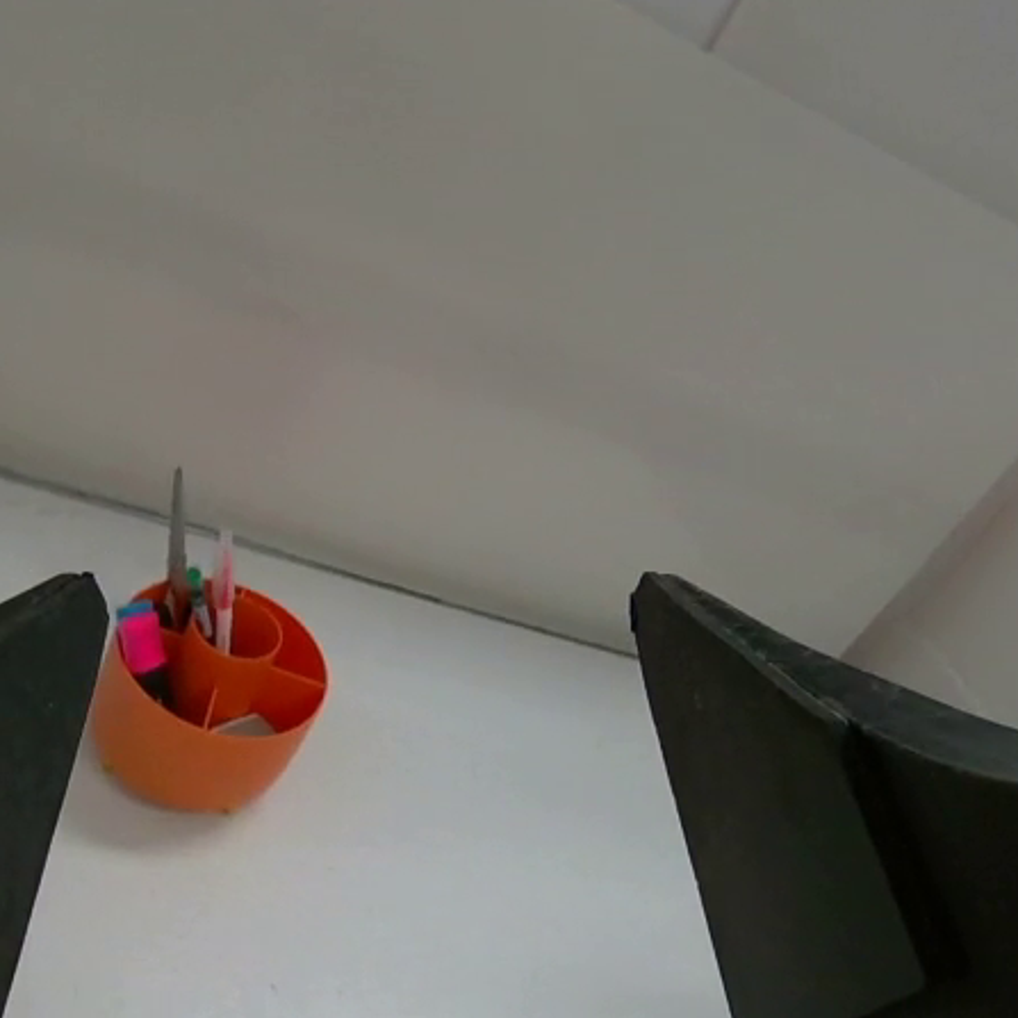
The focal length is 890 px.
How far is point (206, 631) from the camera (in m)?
0.588
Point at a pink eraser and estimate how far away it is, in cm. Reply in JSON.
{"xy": [140, 641], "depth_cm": 55.4}
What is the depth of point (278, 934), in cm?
55.6
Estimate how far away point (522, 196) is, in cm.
72.4
